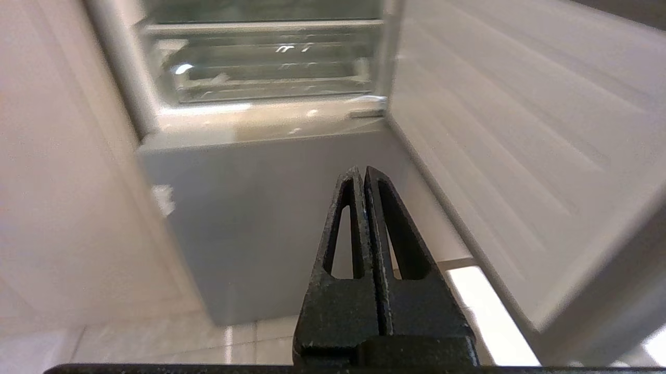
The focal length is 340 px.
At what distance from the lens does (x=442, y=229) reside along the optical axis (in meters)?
1.180

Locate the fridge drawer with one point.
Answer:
(271,67)
